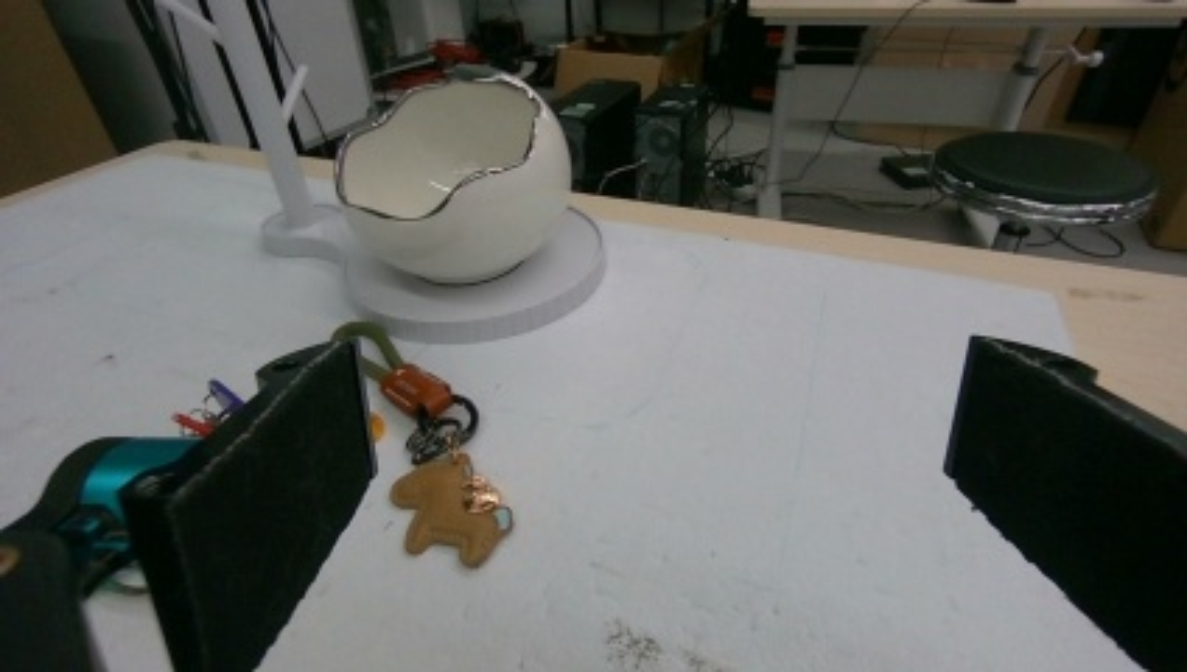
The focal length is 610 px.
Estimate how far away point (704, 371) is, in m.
0.311
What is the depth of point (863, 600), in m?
0.210
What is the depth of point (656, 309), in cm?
35.6
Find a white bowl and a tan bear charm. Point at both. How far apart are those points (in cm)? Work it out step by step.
White bowl: pixel (471, 217), depth ~ 30.7 cm
Tan bear charm: pixel (463, 516), depth ~ 24.0 cm
Offset in the image plane ~ 13.2 cm
Depth offset = 30.7 - 24.0 = 6.7 cm
Straight-line distance = sqrt(offset in the image plane**2 + depth offset**2) = sqrt(13.2**2 + 6.7**2) = 14.8 cm
